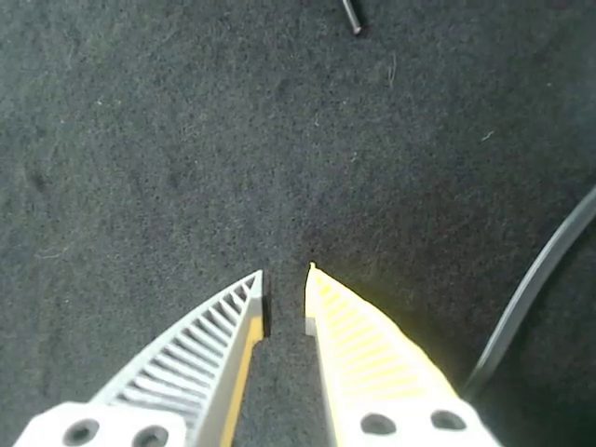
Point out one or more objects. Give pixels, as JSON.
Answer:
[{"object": "stray cord", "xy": [531, 298]}]

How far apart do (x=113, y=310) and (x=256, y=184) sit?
74 millimetres

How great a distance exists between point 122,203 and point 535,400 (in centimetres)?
14.9

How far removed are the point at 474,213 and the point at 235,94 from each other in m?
0.087

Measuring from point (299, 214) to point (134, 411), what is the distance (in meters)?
0.080

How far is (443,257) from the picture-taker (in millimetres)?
125

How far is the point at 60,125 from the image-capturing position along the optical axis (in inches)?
6.69

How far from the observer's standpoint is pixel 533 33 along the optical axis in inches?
4.67

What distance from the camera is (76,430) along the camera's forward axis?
0.072m

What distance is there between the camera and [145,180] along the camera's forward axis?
157 millimetres

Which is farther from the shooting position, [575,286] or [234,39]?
[234,39]

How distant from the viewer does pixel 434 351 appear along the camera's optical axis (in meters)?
0.126

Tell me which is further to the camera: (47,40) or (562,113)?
(47,40)

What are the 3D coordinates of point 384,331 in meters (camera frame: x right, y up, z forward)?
(0.021, -0.024, 0.091)

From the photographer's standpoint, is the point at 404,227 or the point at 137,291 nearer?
the point at 404,227

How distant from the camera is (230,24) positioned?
147 millimetres

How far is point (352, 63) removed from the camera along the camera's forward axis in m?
0.134

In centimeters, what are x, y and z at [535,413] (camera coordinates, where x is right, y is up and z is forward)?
(6.9, -5.4, 11.7)
